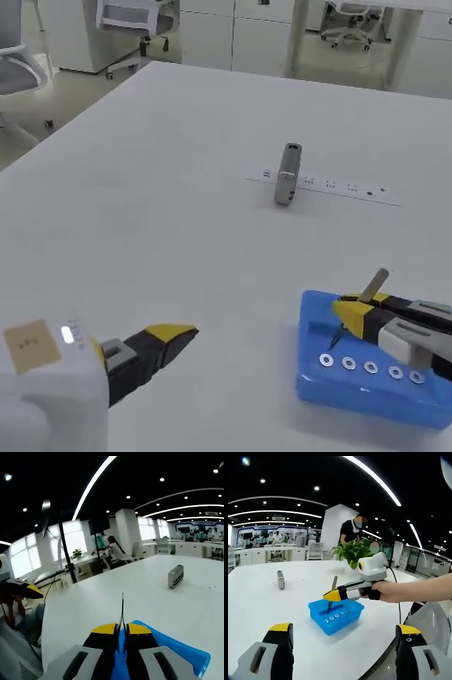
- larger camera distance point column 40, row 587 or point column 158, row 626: point column 40, row 587
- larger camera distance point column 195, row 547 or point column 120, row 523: point column 120, row 523
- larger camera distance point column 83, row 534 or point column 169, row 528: point column 169, row 528
